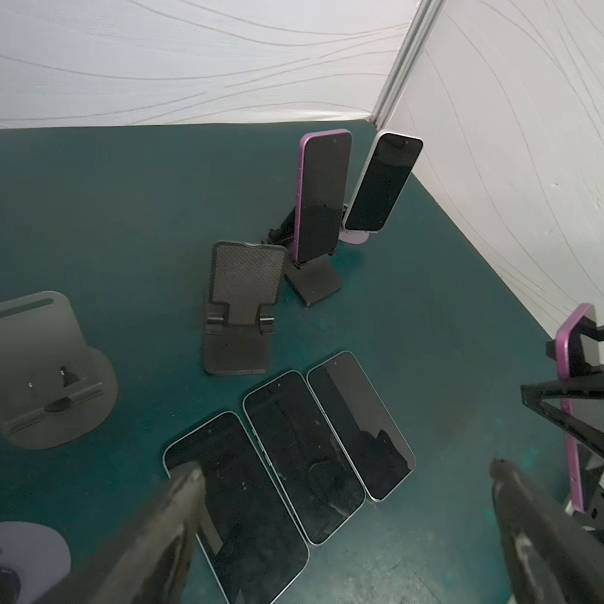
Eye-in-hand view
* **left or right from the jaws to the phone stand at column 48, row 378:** left
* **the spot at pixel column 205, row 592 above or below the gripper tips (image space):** below
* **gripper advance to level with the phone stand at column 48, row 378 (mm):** 134
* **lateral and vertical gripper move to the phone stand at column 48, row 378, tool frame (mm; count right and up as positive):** (-215, -78)
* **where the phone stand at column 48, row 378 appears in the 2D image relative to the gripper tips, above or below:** above
